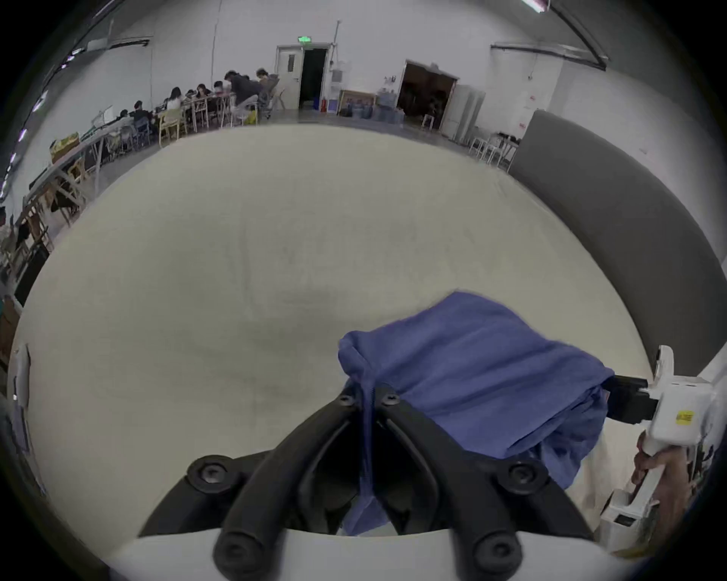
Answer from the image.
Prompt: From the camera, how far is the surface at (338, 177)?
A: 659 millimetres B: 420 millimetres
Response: B

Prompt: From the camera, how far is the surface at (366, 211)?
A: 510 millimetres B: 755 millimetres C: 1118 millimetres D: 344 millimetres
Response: D

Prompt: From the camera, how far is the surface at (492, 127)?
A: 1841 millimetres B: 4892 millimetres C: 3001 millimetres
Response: B

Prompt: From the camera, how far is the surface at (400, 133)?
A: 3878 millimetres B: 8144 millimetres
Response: A

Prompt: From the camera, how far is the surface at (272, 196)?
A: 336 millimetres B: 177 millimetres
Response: A

